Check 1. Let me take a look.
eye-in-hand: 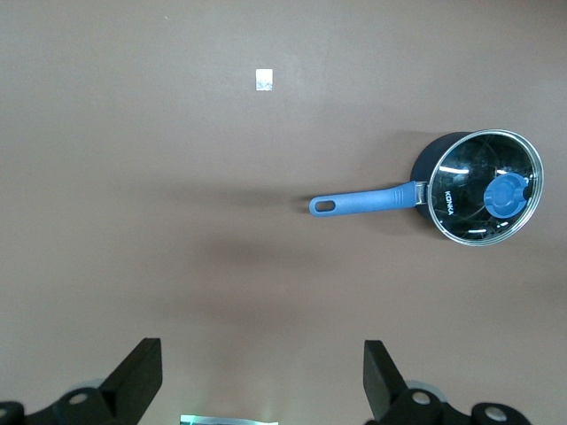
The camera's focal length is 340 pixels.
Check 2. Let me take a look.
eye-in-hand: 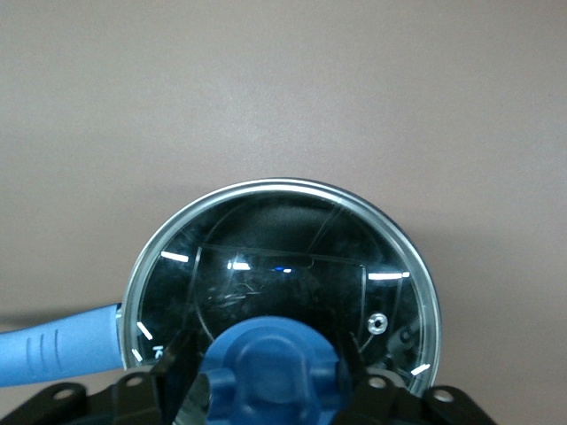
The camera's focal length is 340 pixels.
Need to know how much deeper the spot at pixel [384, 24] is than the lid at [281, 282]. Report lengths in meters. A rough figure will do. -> 0.06 m
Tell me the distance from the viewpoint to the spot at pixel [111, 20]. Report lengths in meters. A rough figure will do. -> 0.26 m
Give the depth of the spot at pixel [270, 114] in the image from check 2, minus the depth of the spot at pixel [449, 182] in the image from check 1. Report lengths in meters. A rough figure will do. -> -0.26 m
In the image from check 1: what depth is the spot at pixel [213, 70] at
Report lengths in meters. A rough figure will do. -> 0.51 m
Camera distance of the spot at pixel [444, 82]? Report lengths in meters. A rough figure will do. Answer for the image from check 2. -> 0.25 m
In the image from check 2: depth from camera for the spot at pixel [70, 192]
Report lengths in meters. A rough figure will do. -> 0.27 m
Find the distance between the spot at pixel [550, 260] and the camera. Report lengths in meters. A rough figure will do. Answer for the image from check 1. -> 0.62 m
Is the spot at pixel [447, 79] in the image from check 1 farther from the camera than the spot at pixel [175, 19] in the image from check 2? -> yes
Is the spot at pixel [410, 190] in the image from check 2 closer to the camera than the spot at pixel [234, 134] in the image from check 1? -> yes
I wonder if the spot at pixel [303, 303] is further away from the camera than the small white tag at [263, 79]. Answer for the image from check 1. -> yes
